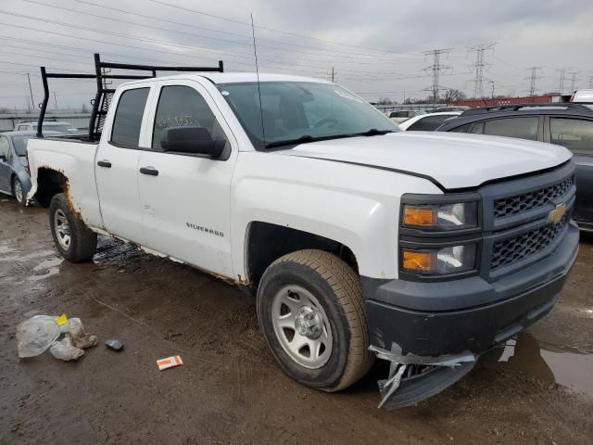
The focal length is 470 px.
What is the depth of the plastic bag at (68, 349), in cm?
345.3
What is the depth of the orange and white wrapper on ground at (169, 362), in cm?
332.2
